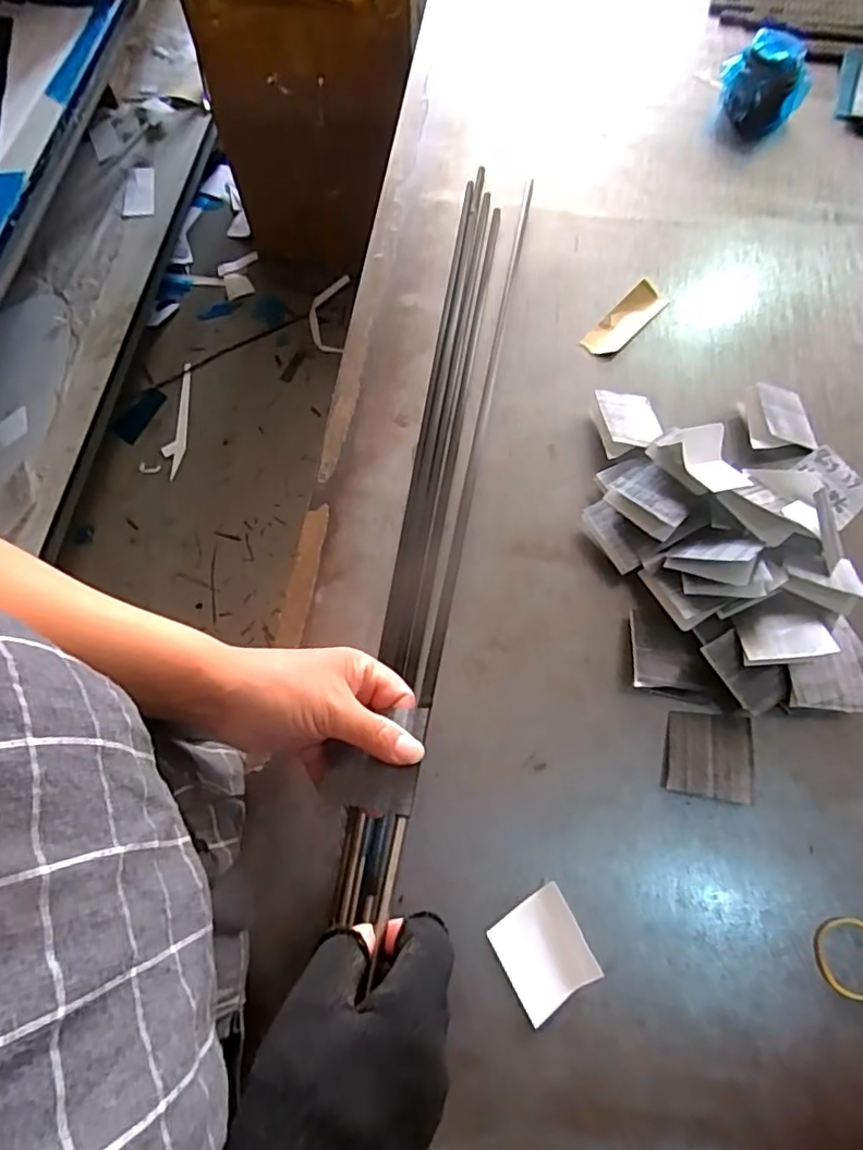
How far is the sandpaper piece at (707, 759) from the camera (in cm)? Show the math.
Endpoints: (707, 713), (707, 799)
Actual span: about 5.9 cm
Span in the image = 799 - 713 = 86 px
Focal length: about 620 px
Depth = focal length * actual span / span in the image = 620 * 5.9 / 86 = 42.5 cm
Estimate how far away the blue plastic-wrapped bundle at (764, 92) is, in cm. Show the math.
Endpoints: (762, 28), (761, 140)
Actual span: about 11.0 cm
Span in the image = sqrt((762 - 761)^2 + (140 - 28)^2) = 112 px
Depth = focal length * actual span / span in the image = 620 * 11.0 / 112 = 60.9 cm
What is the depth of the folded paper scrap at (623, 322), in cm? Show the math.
Endpoints: (656, 288), (590, 355)
Actual span: about 8.3 cm
Span in the image = sqrt((656 - 590)^2 + (355 - 288)^2) = 94 px
Depth = focal length * actual span / span in the image = 620 * 8.3 / 94 = 54.7 cm
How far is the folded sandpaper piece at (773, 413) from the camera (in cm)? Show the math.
Endpoints: (747, 390), (816, 449)
Actual span: about 7.3 cm
Span in the image = sqrt((816 - 747)^2 + (449 - 390)^2) = 91 px
Depth = focal length * actual span / span in the image = 620 * 7.3 / 91 = 49.7 cm
